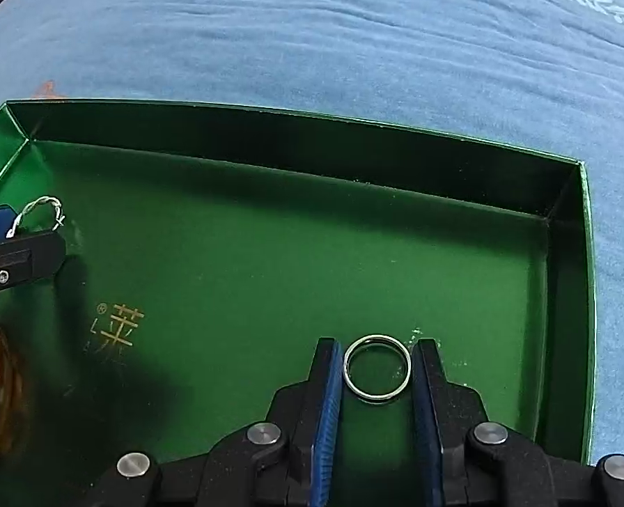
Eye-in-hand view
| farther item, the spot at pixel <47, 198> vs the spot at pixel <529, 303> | The spot at pixel <47, 198> |
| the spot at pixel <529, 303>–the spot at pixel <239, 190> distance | 118 mm |
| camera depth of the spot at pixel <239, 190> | 172 mm |
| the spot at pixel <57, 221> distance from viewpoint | 178 mm |
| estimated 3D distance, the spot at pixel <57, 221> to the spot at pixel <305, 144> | 124 mm |
